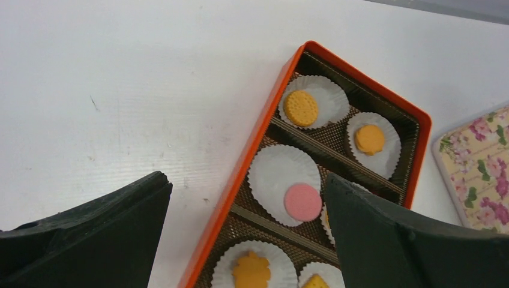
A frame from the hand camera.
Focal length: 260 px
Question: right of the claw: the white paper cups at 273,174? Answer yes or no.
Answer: Yes

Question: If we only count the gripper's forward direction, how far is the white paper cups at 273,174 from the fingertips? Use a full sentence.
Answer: Ignoring sideways offset, the white paper cups at 273,174 is ahead of the fingertips along the tool axis by 8.9 cm.

